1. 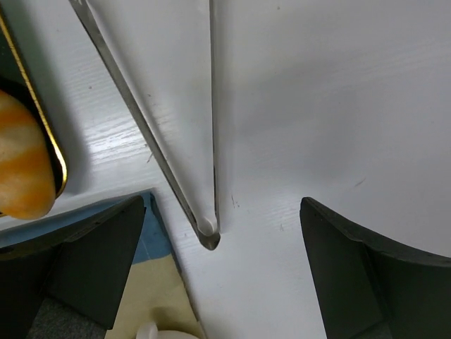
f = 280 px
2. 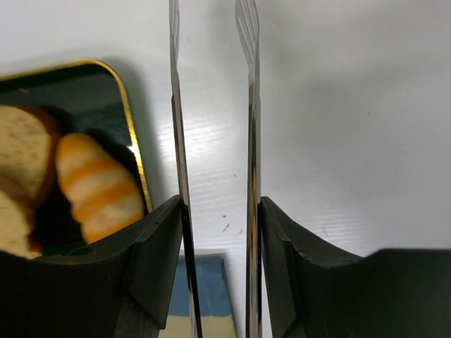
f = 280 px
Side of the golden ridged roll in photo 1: left.
